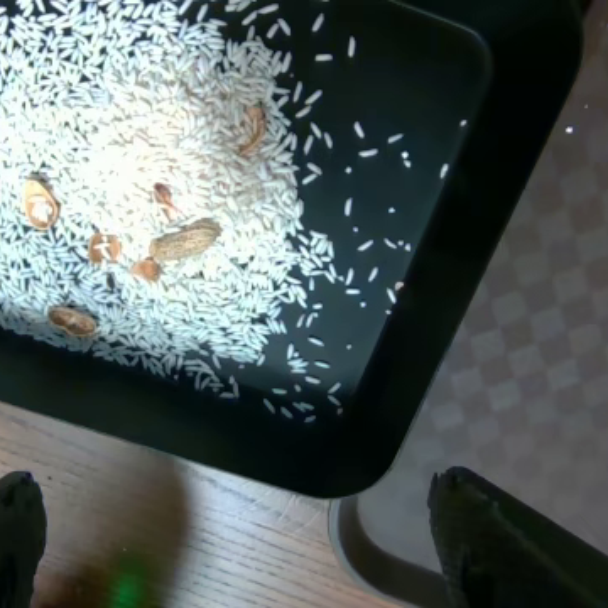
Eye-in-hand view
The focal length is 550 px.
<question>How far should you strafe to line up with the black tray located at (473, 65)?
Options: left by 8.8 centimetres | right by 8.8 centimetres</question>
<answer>right by 8.8 centimetres</answer>
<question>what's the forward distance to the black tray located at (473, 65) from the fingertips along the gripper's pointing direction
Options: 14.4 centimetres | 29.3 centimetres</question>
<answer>14.4 centimetres</answer>
